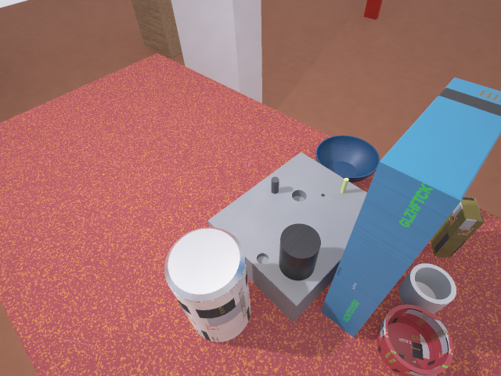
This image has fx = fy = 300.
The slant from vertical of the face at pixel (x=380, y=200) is 0°.
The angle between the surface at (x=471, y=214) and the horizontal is 0°.
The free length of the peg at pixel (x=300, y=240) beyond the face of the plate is 47 mm.
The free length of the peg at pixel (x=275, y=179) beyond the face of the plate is 21 mm.
